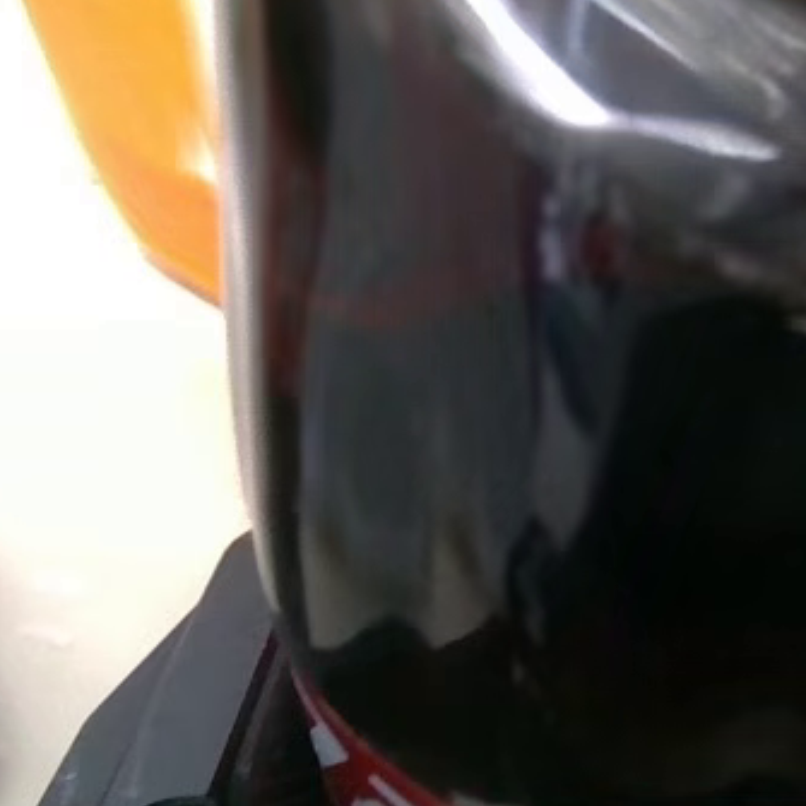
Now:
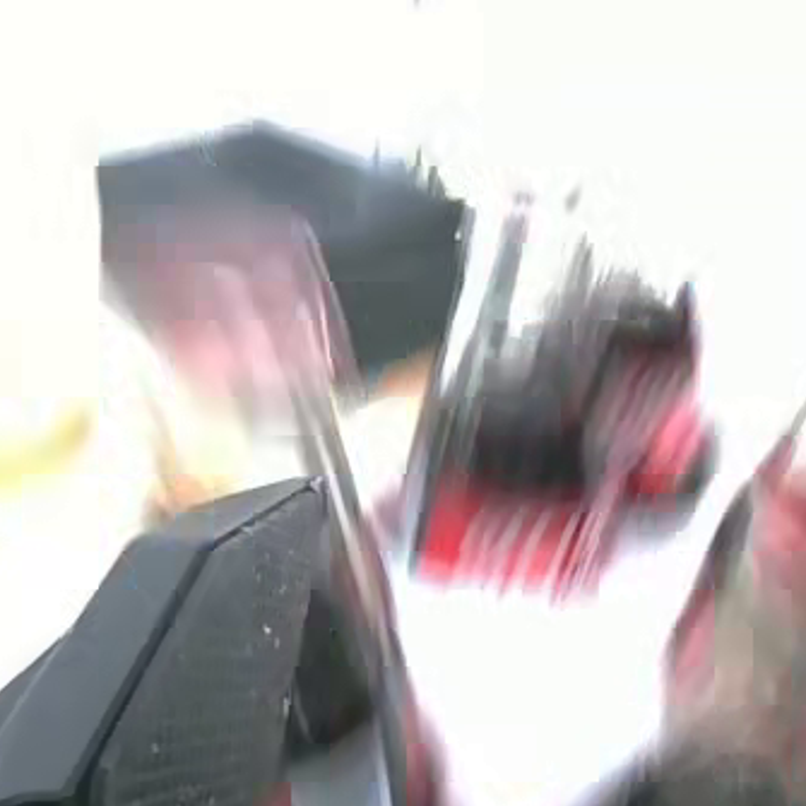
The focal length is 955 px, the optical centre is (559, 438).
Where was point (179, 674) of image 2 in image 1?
on the gripper
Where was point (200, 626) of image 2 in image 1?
on the gripper
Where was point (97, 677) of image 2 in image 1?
on the gripper
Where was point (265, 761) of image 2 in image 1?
on the gripper
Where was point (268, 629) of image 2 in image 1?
on the gripper
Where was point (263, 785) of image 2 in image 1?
on the gripper
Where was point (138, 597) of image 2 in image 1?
on the gripper
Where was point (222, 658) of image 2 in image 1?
on the gripper
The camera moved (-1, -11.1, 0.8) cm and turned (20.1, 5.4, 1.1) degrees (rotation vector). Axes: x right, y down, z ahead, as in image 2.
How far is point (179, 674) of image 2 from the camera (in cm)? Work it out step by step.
In image 1: it moves with the camera, so can't triangulate
Depth by eye ≈ 6.7 cm
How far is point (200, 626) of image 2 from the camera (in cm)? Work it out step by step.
In image 1: it moves with the camera, so can't triangulate
Depth by eye ≈ 7.1 cm
